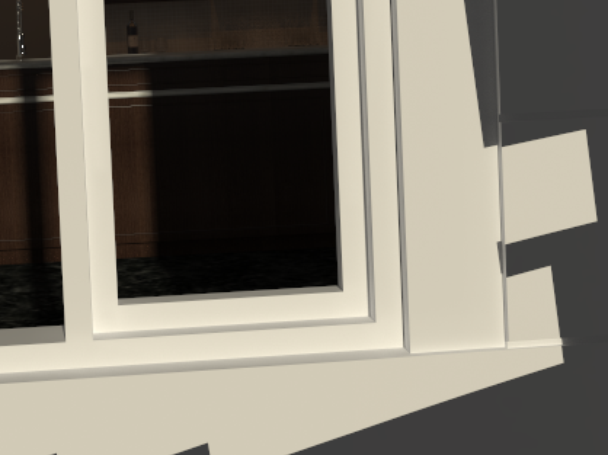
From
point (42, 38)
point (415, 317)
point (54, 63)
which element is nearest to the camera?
point (54, 63)

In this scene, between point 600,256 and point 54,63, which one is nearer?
point 54,63

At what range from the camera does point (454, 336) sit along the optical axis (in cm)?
314

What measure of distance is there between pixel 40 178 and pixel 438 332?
407 centimetres

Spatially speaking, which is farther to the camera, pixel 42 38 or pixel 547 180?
pixel 42 38

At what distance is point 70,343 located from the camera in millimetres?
3050

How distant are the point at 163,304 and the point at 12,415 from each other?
1.43 ft

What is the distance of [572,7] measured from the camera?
9.91ft

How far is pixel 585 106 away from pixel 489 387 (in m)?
0.69

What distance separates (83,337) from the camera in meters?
3.05

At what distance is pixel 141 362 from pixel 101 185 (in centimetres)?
43

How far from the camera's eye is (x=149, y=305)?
10.3 ft

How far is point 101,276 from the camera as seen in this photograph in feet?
10.2

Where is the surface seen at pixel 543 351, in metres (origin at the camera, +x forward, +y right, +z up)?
(3.16, 0.56, -0.28)

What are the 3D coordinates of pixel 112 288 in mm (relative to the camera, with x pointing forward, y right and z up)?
(3106, -459, -146)

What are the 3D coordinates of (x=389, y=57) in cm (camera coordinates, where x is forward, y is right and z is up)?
(304, 20, 40)

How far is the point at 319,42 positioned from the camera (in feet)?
33.4

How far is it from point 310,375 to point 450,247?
1.45ft

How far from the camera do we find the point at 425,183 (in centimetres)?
306

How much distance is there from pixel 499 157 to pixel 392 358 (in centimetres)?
53

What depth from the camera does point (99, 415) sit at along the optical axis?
301 cm

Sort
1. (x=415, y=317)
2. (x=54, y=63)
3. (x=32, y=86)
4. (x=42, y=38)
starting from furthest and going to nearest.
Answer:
(x=42, y=38)
(x=32, y=86)
(x=415, y=317)
(x=54, y=63)
